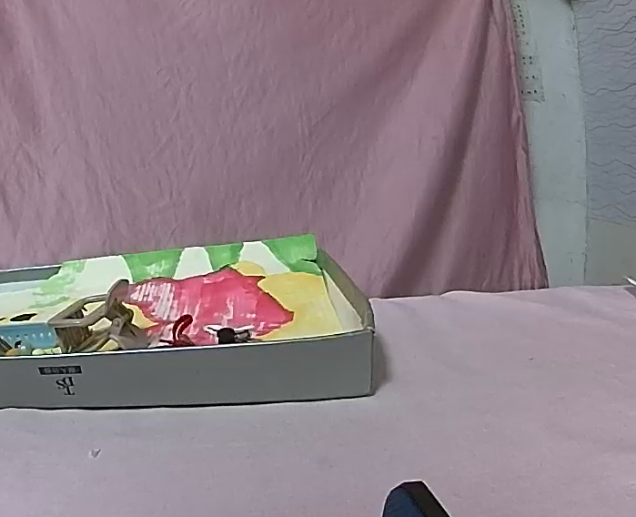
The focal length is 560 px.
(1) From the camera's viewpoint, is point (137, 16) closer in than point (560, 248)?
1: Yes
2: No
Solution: 1
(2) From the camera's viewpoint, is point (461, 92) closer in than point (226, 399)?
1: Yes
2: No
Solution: 2
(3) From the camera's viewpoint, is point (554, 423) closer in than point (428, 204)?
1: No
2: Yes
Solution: 2
